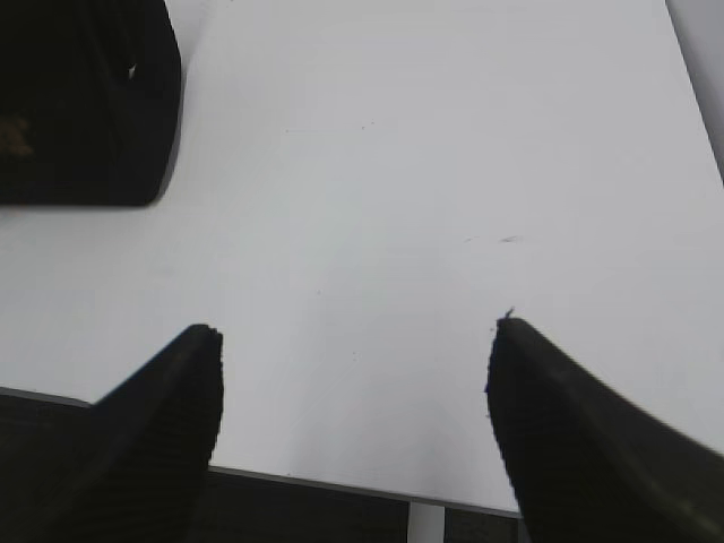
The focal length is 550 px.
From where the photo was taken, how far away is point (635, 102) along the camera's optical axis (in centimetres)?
49.1

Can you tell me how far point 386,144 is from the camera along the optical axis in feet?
1.45

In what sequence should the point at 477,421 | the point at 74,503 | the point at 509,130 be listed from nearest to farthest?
the point at 74,503 < the point at 477,421 < the point at 509,130

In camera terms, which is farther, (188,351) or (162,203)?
(162,203)

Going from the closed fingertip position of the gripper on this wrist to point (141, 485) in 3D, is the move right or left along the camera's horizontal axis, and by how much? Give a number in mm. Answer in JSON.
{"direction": "left", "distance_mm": 30}

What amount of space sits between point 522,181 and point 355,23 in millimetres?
224

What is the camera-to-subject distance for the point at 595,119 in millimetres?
475

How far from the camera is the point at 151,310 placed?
0.35m

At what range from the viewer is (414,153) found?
1.436 feet

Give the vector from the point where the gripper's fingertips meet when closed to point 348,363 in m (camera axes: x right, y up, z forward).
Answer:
(-0.008, -0.043, 0.218)

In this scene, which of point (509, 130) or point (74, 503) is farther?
point (509, 130)

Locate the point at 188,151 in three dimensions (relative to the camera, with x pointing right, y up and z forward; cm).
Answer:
(-13.3, 7.6, 42.2)

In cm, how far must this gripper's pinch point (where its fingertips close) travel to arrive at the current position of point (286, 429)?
21.3

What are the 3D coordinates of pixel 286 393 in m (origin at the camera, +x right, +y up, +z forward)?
(-0.046, -0.083, 0.326)

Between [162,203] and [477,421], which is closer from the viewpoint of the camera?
[477,421]

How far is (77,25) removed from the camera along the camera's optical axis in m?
0.30

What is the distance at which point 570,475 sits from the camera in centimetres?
8.2

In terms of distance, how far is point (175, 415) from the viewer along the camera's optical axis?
9.2 centimetres

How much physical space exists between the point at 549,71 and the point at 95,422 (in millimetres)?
507

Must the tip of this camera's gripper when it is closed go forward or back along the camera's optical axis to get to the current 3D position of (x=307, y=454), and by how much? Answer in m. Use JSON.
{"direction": "forward", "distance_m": 0.188}

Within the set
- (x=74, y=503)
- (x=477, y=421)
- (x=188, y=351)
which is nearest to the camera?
(x=74, y=503)

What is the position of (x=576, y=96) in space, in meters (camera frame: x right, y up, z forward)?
(0.185, 0.135, 0.488)

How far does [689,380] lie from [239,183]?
12.94 inches

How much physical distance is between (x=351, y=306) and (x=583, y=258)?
0.17 metres

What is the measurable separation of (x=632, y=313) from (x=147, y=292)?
318 mm

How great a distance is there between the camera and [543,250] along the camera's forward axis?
0.40m

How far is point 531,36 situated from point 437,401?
14.66 inches
